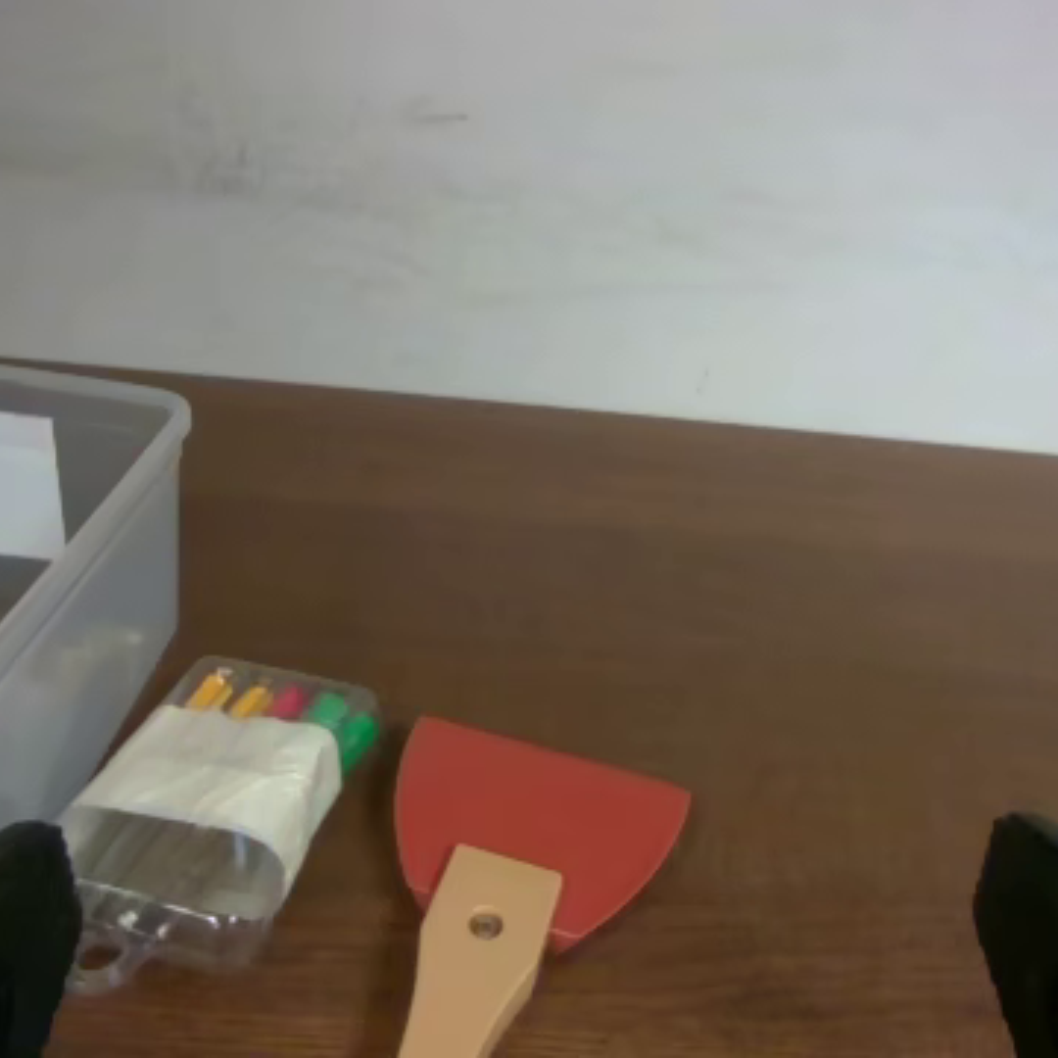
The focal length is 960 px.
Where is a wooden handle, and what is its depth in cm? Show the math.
Location: (524, 877)
Endpoints: (418, 947), (535, 977)
Size in the image = √((535 - 418)² + (977 - 947)²) = 121 px
Physical size ≈ 3.3 cm
Depth = focal length × physical size / size in the image = 960 × 3.3 / 121 = 26.2 cm
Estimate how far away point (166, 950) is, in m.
0.265
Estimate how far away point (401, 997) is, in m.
0.264
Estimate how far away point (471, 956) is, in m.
0.261
